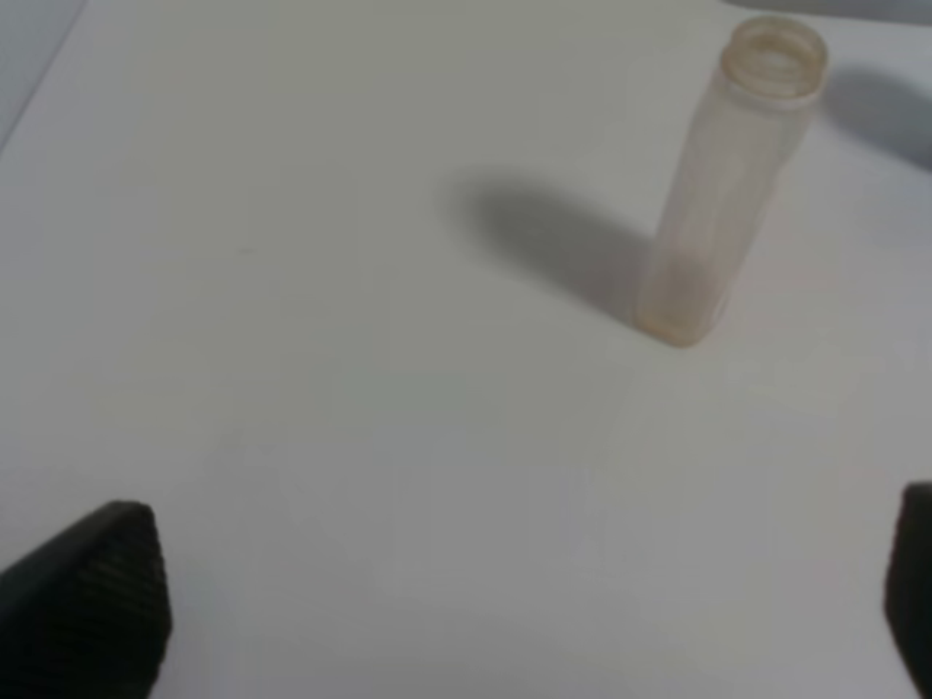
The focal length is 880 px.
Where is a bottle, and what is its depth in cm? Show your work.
Location: (755, 109)
Endpoints: (682, 159), (770, 199)
Apparent span = sqrt((770 - 682)^2 + (199 - 159)^2) = 97 px
Real span ≈ 3.8 cm
Depth = focal length * real span / apparent span = 880 * 3.8 / 97 = 34.5 cm
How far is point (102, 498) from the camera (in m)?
0.359
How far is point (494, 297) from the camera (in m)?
0.435
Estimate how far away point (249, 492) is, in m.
0.366
